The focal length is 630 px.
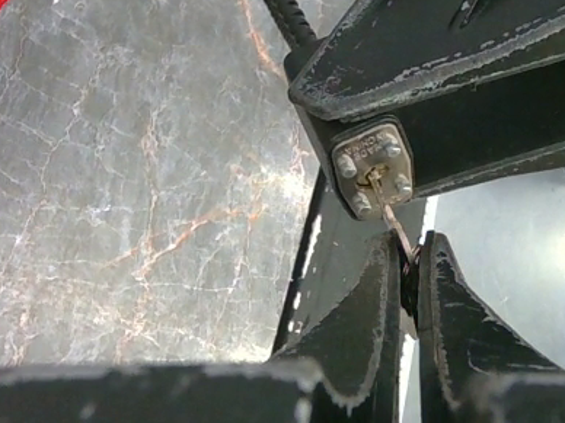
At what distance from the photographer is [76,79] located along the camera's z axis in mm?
337

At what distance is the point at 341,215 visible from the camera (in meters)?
0.455

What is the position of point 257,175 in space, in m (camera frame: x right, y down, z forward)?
(-0.014, -0.023, 0.408)

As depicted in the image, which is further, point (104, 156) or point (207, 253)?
point (207, 253)

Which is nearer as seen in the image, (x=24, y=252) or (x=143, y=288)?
(x=24, y=252)

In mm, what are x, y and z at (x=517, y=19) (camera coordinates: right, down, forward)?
(48, -40, 121)

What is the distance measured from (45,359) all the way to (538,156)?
24.6 centimetres

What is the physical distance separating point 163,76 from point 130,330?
0.139m

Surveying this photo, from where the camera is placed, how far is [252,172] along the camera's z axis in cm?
40.6

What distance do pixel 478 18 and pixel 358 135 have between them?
0.035 metres

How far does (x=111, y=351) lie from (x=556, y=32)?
0.276 m

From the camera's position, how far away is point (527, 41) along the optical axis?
0.114 meters

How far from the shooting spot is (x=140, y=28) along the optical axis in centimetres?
36.5

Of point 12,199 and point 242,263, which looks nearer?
point 12,199

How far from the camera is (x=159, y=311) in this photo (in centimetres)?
35.2

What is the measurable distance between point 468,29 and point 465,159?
0.128 feet

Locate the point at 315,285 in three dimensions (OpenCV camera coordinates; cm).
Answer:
(2.3, 4.9, 42.9)

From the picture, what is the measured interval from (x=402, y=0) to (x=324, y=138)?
35 mm

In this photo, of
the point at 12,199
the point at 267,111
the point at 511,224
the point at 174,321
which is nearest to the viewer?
the point at 12,199

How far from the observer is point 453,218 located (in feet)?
1.822

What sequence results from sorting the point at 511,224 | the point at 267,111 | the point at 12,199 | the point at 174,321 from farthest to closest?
the point at 511,224, the point at 267,111, the point at 174,321, the point at 12,199

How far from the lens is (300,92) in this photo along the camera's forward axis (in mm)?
131

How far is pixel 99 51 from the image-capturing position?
34.6 centimetres
